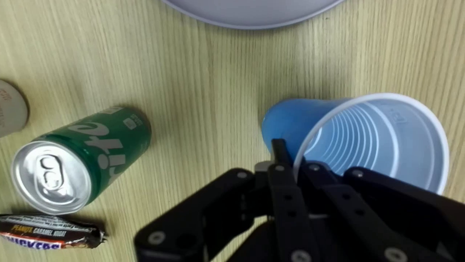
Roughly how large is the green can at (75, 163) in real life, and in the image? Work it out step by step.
True span ~ 11.3 cm
Edges: (21, 195), (148, 122)
Apparent span = sqrt((148 - 21)**2 + (195 - 122)**2) = 146 px
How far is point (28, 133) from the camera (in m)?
0.28
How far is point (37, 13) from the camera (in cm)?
24.7
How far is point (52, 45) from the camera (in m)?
0.26
